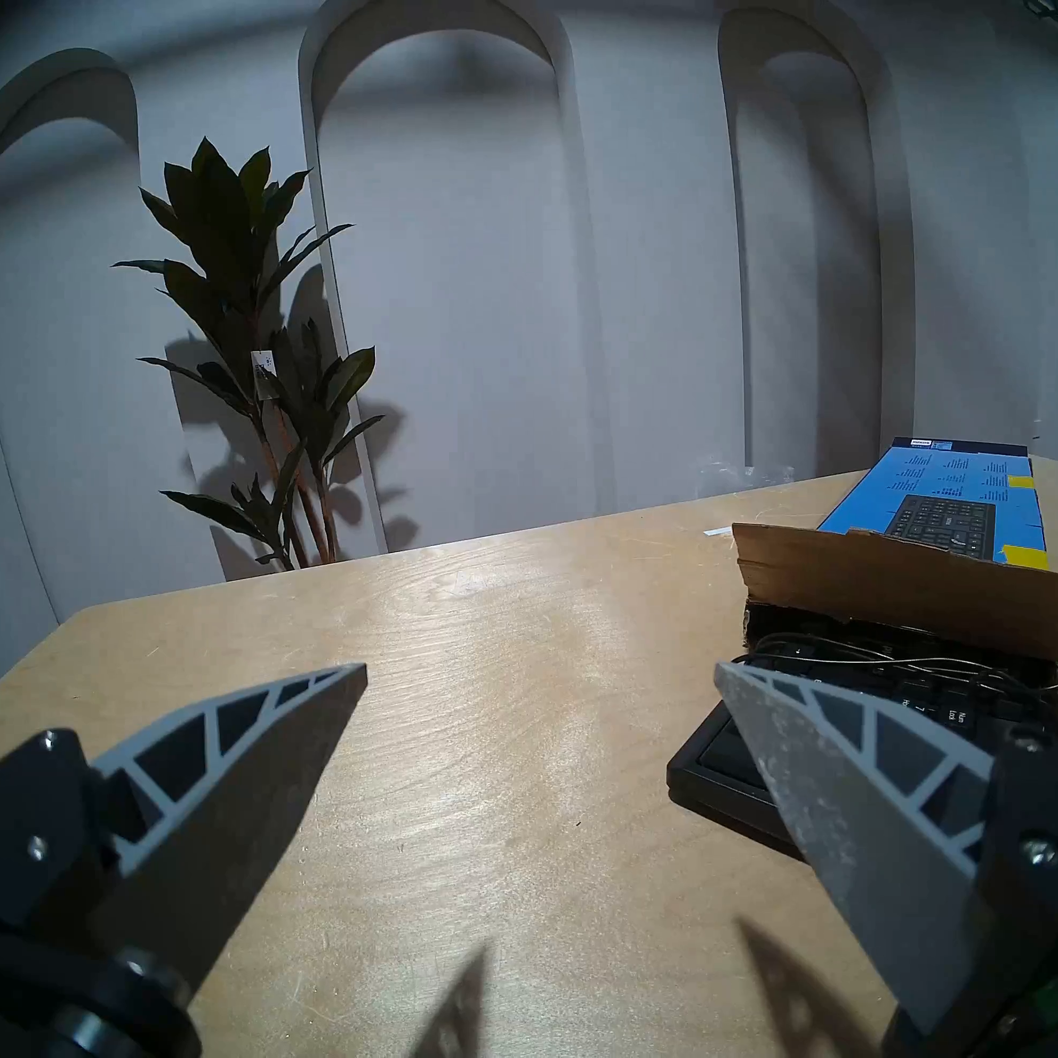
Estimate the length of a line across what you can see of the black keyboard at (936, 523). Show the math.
Real span ≈ 7.2 cm
Edge pixels: (893, 517), (994, 532)
Span in pixels = sqrt((994 - 893)^2 + (532 - 517)^2) = 102 px
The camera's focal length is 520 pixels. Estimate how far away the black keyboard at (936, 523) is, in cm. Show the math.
Distance from the camera = focal length * real span / span in pixels = 520 * 7.2 / 102 = 36.7 cm
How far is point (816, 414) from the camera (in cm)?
205.8
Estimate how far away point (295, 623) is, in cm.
40.3
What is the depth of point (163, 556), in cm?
168.6
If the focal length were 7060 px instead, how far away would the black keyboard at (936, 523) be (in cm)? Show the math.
Distance from the camera = focal length * real span / span in pixels = 7060 * 7.2 / 102 = 498.4 cm
